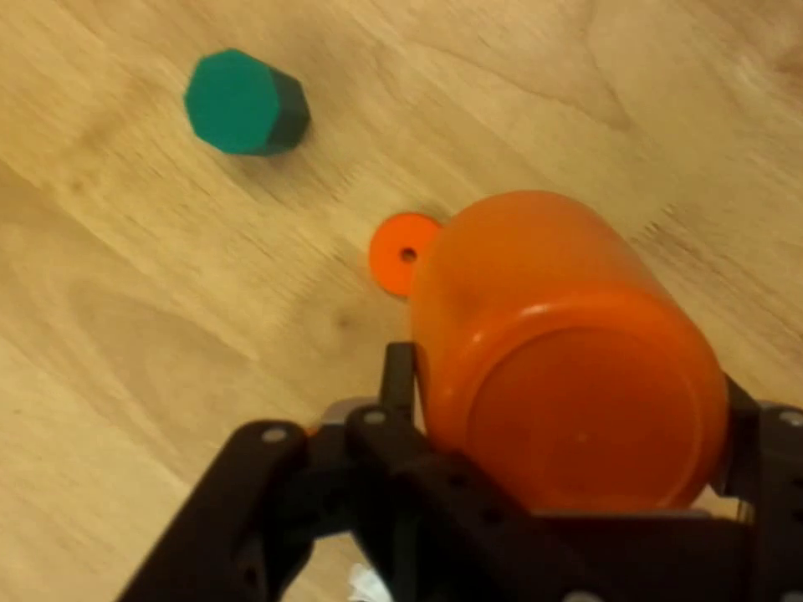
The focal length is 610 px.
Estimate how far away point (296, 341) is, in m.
0.292
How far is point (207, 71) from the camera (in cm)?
23.3
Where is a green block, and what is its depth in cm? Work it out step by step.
Position in the image: (247, 109)
Opposite edges: (191, 81), (302, 136)
Size in the image = √((302 - 191)² + (136 - 81)²) = 124 px
True size ≈ 4.9 cm
Distance = focal length · true size / size in the image = 610 · 4.9 / 124 = 24.1 cm
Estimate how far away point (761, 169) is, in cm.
25.2
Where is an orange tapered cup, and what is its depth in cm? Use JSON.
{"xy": [575, 379], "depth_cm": 12.1}
